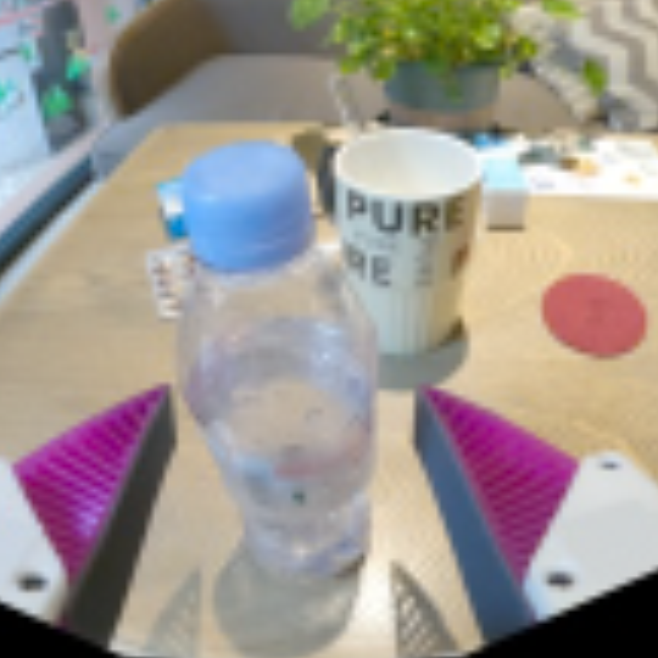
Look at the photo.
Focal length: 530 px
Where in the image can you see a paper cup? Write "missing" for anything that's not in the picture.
(405, 240)
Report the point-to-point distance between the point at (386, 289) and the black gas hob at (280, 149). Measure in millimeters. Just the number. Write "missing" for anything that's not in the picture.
missing
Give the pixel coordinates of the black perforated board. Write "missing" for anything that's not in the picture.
missing
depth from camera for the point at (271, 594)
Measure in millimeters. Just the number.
251
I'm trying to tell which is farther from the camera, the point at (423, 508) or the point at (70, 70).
point at (70, 70)
